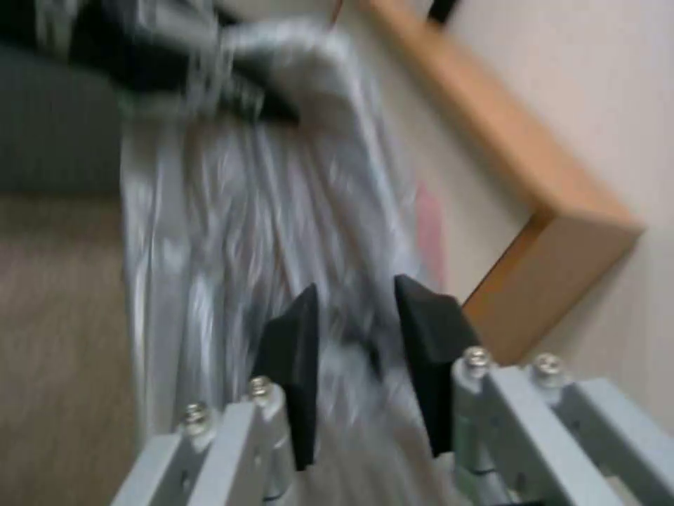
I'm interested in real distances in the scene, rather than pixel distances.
What's the straight distance from the spot at pixel (491,21) over to the spot at pixel (461,133)? Roughly is fine. -> Roughly 450 millimetres in a straight line.
Please report the distance between the lens and the spot at pixel (491,21). Roughly is fine. -> 647 millimetres, roughly.
depth check: the spot at pixel (657,286) vs the spot at pixel (430,89), which is farther -> That would be the spot at pixel (657,286).
If you measured from the camera, how much farther would the spot at pixel (627,135) be than the spot at pixel (461,133)? Roughly is fine. -> Something like 171 millimetres.
How far apart are the spot at pixel (430,89) and the spot at pixel (627,135) in real space, point to point? Roughly is fine. -> 360 millimetres or so.
